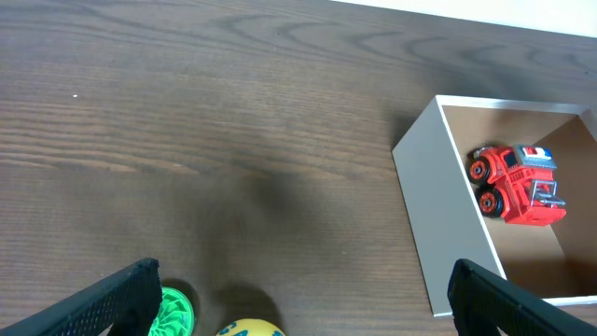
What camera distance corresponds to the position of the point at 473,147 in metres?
0.365

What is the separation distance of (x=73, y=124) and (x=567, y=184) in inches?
21.42

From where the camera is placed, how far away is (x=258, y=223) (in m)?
0.301

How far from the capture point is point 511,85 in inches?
18.98

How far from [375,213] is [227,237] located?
15.7 cm

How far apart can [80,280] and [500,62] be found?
644 mm

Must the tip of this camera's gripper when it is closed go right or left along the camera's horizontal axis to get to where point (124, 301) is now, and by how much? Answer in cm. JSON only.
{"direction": "left", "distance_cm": 4.5}

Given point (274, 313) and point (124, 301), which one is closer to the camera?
point (124, 301)

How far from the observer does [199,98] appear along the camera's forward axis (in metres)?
0.365

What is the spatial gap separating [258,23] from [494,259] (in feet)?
1.375

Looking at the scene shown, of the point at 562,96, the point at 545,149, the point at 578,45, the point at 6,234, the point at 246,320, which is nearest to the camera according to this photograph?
the point at 246,320

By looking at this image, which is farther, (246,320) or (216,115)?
(216,115)

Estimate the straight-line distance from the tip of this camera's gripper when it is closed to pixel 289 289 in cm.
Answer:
19.6

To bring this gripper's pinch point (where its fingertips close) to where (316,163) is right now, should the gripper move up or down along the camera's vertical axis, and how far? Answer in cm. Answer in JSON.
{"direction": "up", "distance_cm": 3.9}

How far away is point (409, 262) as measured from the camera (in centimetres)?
30.7

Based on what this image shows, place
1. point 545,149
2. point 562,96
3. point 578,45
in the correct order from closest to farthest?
1. point 545,149
2. point 562,96
3. point 578,45

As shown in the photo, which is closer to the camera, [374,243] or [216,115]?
[374,243]

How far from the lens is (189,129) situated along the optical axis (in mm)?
341

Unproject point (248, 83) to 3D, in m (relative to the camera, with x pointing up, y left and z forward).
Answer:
(0.110, 0.068, 0.390)

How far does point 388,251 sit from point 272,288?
12.3 centimetres

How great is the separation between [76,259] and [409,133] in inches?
13.51

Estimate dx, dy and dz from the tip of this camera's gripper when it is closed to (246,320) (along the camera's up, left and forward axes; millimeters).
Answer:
(-78, 39, 127)

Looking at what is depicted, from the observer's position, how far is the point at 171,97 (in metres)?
0.359

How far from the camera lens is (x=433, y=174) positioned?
28.9cm

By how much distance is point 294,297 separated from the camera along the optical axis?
0.895 ft

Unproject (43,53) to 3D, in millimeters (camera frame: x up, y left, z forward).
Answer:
(138, 309, 359)

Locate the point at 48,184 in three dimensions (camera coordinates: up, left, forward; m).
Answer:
(-0.015, 0.240, 0.285)
